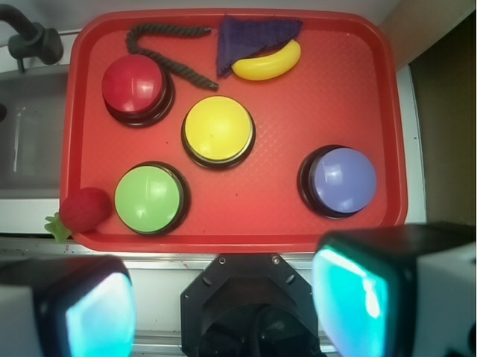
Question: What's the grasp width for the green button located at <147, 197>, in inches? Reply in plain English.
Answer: A grasp on the green button located at <147, 197> requires a jaw opening of about 2.7 in.

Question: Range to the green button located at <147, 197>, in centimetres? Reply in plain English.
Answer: From the viewpoint of this photo, the green button located at <147, 197> is 25.3 cm away.

